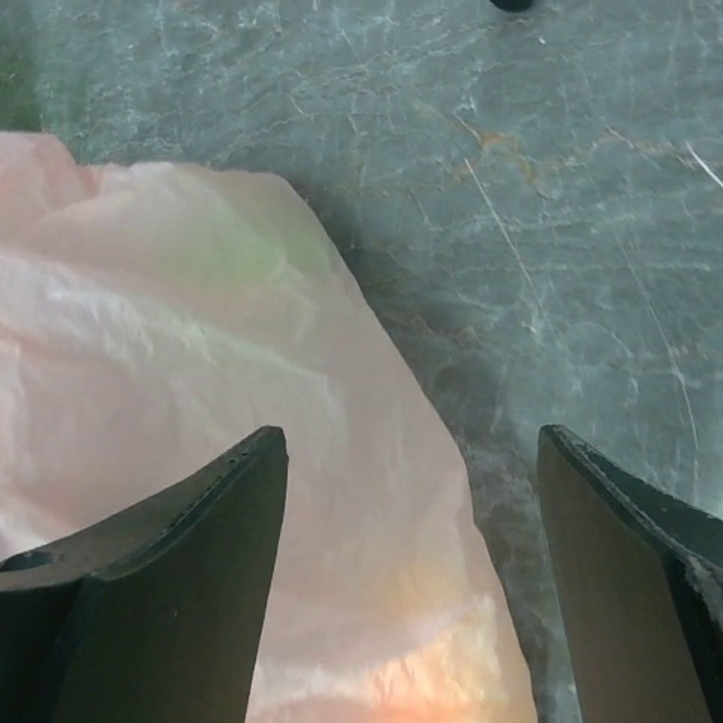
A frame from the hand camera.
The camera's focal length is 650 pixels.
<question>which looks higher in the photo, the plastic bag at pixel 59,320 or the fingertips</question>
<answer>The plastic bag at pixel 59,320.</answer>
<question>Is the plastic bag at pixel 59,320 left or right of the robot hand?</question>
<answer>Left.</answer>
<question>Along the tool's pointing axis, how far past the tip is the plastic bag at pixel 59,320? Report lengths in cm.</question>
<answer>5cm.</answer>
